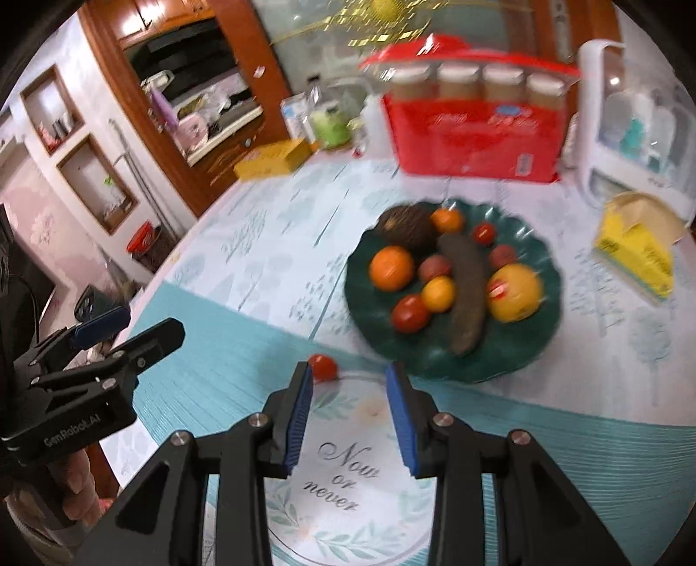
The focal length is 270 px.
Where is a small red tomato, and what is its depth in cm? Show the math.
Position in the image: (324, 367)
Opposite edges: (320, 354), (328, 382)
Size in the image = √((328 - 320)² + (382 - 354)²) = 29 px
True size ≈ 2.8 cm
Depth = focal length · true size / size in the image = 270 · 2.8 / 29 = 26.1 cm
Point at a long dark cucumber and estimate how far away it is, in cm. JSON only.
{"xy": [466, 296], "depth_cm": 22.5}
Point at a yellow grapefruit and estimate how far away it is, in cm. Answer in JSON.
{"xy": [516, 293], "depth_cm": 19.9}
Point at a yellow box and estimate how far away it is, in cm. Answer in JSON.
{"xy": [274, 159], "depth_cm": 52.2}
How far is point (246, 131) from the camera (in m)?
1.319
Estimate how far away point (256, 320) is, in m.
0.325
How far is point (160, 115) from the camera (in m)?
0.785
